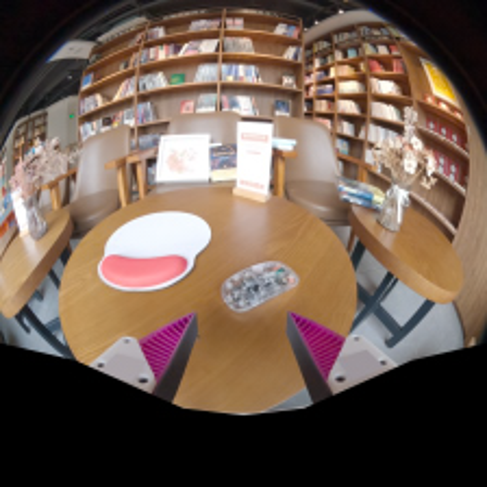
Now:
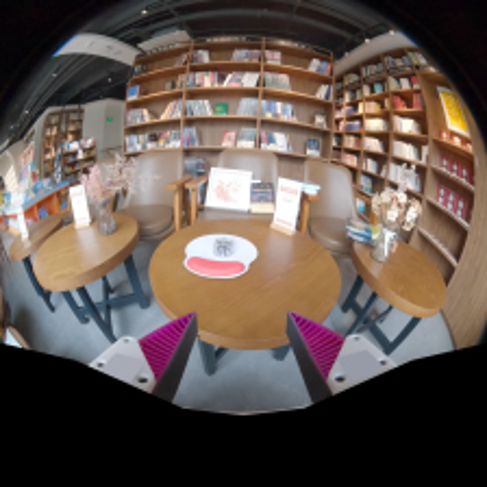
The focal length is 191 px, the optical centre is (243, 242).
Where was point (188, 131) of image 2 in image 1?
[142, 107]
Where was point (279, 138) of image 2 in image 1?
[243, 101]
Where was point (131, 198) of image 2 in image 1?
[80, 189]
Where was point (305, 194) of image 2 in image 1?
[278, 151]
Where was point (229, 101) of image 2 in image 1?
[186, 70]
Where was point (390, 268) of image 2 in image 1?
[405, 239]
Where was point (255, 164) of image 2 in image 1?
[214, 125]
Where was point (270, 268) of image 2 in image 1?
[234, 259]
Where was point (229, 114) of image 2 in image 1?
[186, 82]
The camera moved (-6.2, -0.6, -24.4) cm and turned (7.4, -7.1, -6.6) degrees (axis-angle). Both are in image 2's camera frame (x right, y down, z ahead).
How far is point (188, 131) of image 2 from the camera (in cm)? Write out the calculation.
Match in image 1: (142, 107)
Lens distortion: too large to triangulate
Depth ≈ 191.8 cm
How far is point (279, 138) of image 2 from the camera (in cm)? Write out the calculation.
Match in image 1: (243, 101)
Lens distortion: too large to triangulate
Depth ≈ 194.3 cm
